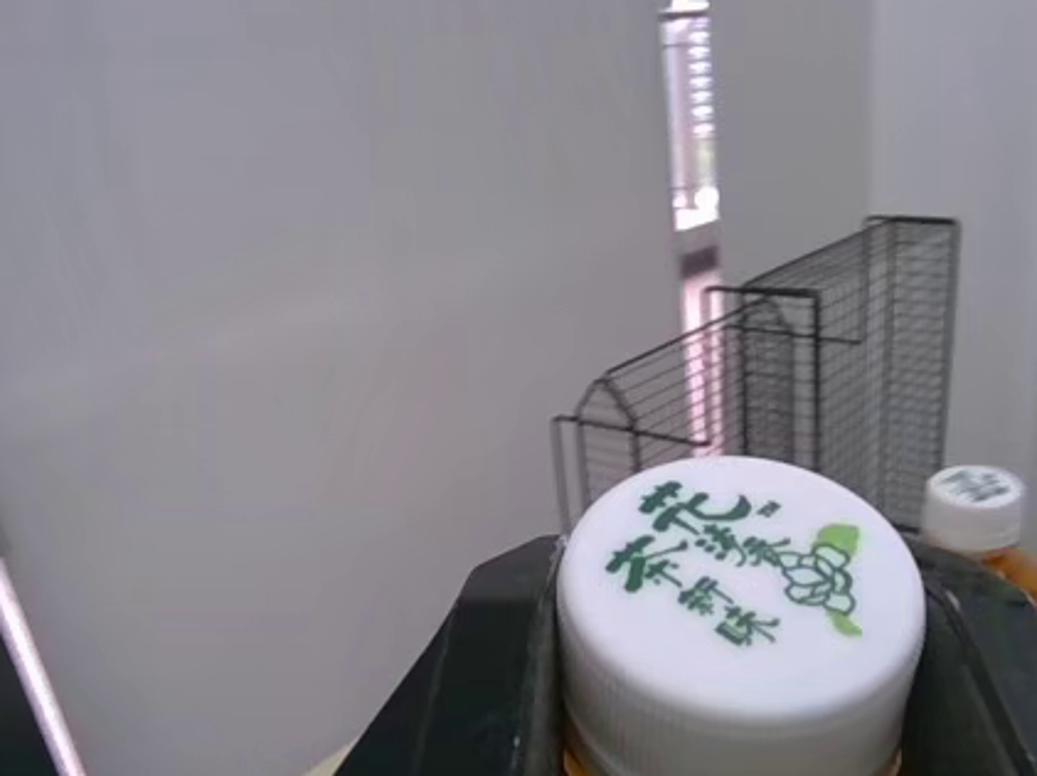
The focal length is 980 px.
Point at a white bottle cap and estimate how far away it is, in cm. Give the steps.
Position in the image: (742, 604)
Opposite edges: (565, 654), (917, 654)
Size in pixels = 917 − 565 = 352 px
Physical size ≈ 2.8 cm
Distance from the camera = focal length × physical size / size in pixels = 980 × 2.8 / 352 = 7.8 cm
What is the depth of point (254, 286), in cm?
75.3
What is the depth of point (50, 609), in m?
0.687
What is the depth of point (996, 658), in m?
0.070
